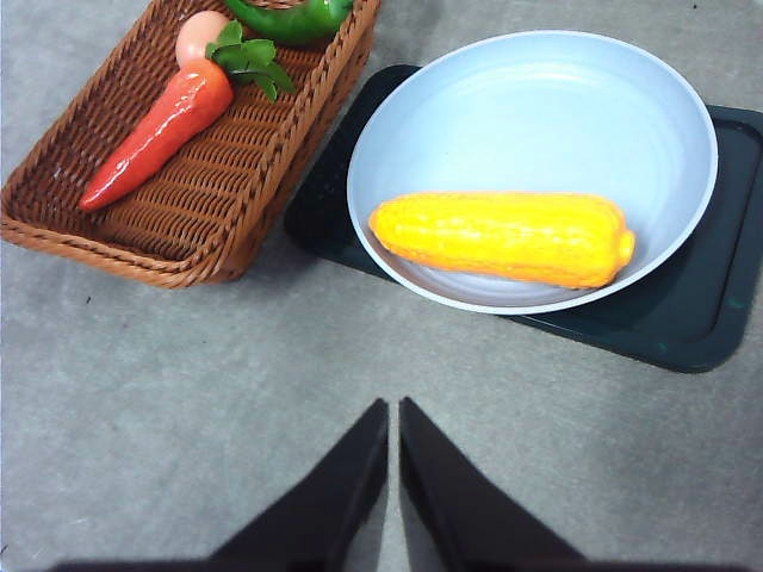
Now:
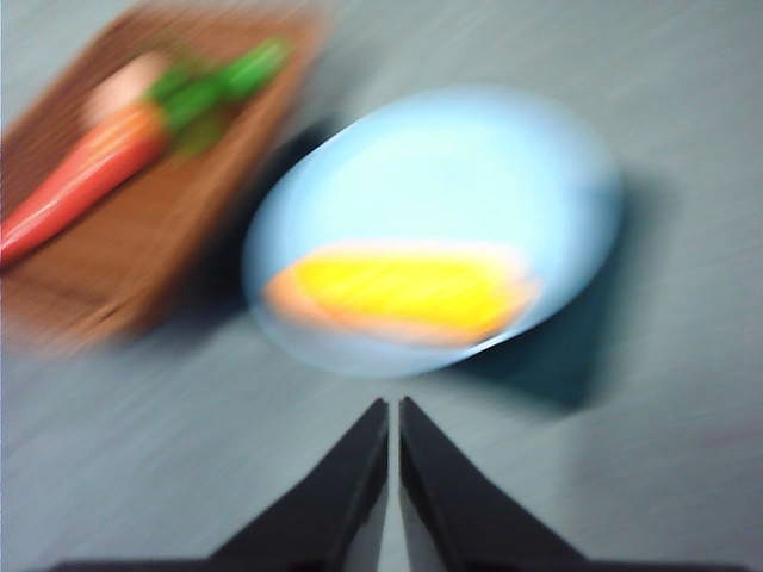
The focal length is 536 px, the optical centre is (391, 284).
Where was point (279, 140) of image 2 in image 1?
[359, 79]
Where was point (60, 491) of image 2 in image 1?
[155, 431]
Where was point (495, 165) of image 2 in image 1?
[600, 96]
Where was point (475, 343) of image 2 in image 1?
[578, 293]
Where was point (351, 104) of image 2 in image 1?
[437, 36]
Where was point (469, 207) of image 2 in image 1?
[569, 145]
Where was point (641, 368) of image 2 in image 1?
out of view
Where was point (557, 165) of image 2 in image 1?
[676, 92]
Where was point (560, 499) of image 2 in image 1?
[674, 465]
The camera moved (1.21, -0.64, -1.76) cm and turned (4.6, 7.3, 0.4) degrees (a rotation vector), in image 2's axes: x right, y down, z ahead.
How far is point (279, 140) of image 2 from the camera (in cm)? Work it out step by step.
Same point in image 1: (359, 79)
Lens distortion: small
Without the rotation = (359, 79) rotated by (-4.6, -7.3, -0.4) degrees = (290, 125)
Shift in y = 125 - 140 = -15 px
Pixels from centre = 125 - 284 = -159 px
Depth = (focal length * move down - pixels from centre * move ahead) / shift = (536 * (-0.64) - (-159) * (-1.76)) / (-15) = (-343.04 - 279.84) / (-15) = -622.88 / (-15) = 41.5 cm
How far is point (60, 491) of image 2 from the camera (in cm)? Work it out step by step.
Same point in image 1: (155, 431)
Lens distortion: small
Without the rotation = (155, 431) rotated by (-4.6, -7.3, -0.4) degrees = (61, 493)
Shift in y = 493 - 491 = 2 px, too small to triangulate
Depth: about 30.0 cm
